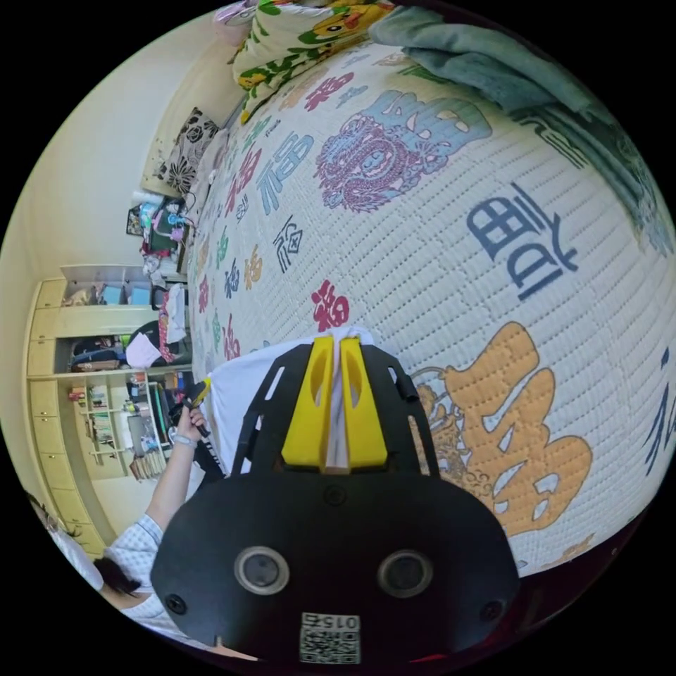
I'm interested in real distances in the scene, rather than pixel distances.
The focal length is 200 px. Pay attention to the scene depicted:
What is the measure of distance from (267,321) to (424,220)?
0.711ft

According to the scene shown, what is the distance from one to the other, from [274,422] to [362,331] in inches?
4.01

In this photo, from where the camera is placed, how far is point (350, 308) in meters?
0.162

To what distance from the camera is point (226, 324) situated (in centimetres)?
37.7

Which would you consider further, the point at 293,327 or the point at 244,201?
the point at 244,201

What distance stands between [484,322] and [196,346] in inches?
35.97

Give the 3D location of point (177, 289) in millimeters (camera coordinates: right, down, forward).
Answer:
(-1274, -417, 1225)

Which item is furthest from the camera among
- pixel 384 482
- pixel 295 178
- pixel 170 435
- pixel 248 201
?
pixel 170 435

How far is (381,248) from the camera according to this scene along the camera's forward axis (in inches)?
5.46

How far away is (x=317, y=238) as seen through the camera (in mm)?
184

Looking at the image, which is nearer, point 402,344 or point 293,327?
point 402,344

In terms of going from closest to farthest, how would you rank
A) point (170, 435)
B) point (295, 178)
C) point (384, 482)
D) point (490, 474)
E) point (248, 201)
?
point (384, 482) < point (490, 474) < point (295, 178) < point (248, 201) < point (170, 435)

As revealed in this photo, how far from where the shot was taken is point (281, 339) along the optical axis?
23.4 cm

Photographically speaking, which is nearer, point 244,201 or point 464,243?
point 464,243

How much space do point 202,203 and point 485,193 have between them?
138.8 cm

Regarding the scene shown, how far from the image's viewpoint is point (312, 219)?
0.617ft

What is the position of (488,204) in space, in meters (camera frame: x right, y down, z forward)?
(0.095, -0.088, 0.085)

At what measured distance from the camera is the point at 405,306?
13.0cm

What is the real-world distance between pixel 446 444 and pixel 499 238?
0.445ft

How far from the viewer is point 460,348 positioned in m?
0.106

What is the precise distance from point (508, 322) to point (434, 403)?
0.069m

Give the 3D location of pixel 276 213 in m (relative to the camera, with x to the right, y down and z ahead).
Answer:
(-0.088, -0.183, 0.238)

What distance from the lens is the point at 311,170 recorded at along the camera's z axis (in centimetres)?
18.8
